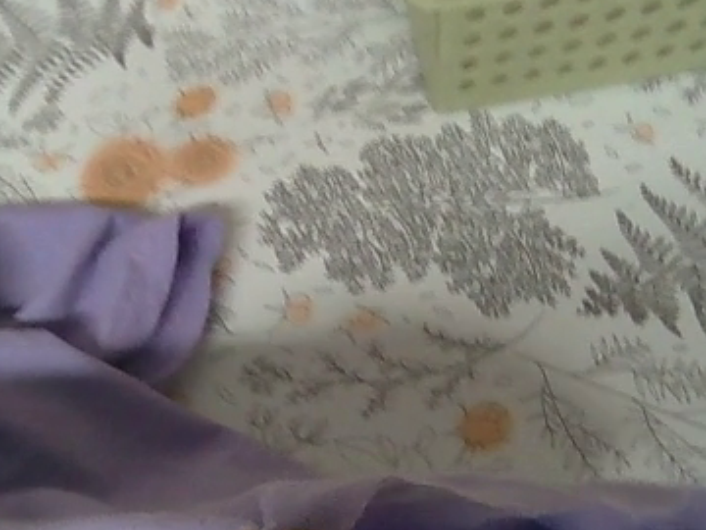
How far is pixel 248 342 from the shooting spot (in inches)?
13.19

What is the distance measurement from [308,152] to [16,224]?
14.4 centimetres

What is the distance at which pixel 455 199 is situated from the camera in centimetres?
36.3

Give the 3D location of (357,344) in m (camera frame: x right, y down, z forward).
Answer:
(0.001, 0.034, 0.332)

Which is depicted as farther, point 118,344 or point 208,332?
point 208,332

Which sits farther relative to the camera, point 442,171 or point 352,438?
point 442,171

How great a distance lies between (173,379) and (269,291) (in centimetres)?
5.8

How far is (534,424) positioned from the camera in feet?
1.026

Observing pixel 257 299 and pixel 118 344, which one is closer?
pixel 118 344

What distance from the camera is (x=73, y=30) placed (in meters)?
0.431

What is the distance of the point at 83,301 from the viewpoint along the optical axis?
323mm

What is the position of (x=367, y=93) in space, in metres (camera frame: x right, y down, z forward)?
(0.007, -0.087, 0.395)

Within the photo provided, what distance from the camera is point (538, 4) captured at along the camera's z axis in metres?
0.324

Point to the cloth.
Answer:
(157,450)

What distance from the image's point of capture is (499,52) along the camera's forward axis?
347 mm

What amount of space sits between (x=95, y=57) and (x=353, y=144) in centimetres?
16.1

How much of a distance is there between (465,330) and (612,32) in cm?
14.5

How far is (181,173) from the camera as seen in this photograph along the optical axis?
379 mm
